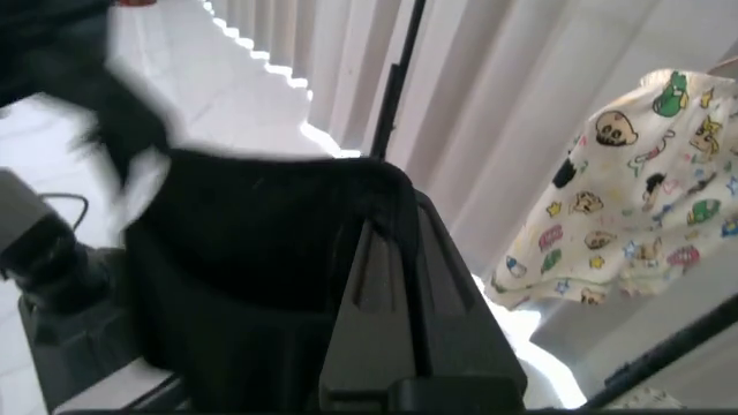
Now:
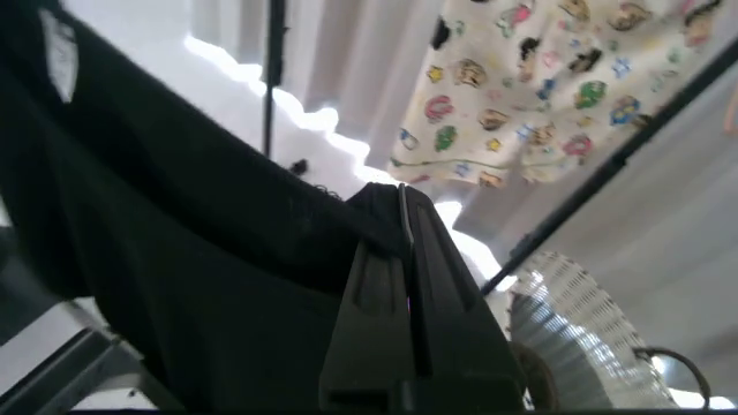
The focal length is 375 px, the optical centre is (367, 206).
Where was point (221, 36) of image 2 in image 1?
[331, 122]
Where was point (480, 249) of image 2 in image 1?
[560, 371]
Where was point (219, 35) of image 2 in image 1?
[329, 121]
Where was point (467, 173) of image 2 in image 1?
[568, 290]
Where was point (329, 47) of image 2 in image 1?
[427, 144]
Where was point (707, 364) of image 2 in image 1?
out of view
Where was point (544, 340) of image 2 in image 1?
out of view
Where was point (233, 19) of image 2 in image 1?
[345, 111]
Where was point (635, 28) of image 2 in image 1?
out of view
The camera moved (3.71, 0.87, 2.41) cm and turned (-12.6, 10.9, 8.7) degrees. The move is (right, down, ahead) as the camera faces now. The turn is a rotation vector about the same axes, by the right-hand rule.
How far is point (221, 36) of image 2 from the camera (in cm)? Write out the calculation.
Match in image 1: (331, 122)
Lens distortion: small
With the camera's turn undone = (331, 122) rotated by (12.6, -10.9, -8.7) degrees = (230, 37)
Shift in x = 230 − 221 = 9 px, too small to triangulate
Depth by eye ≈ 153.3 cm
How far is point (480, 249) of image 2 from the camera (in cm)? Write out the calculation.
Match in image 1: (560, 371)
Lens distortion: small
With the camera's turn undone = (560, 371) rotated by (12.6, -10.9, -8.7) degrees = (482, 250)
Shift in x = 482 − 480 = 2 px, too small to triangulate
Depth by eye ≈ 132.7 cm
